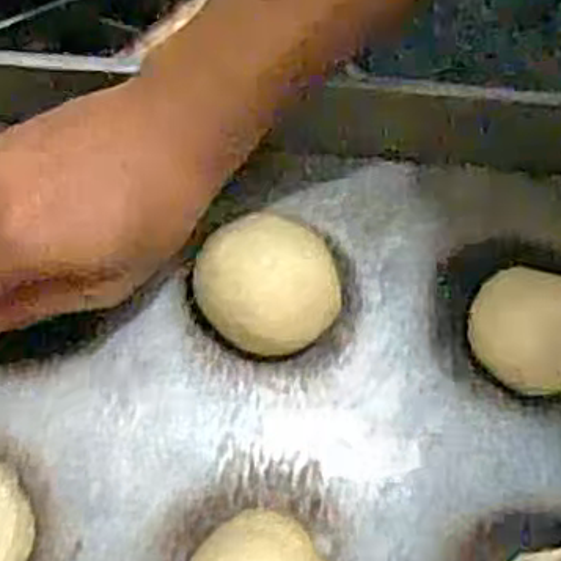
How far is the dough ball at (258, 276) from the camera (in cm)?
45.3
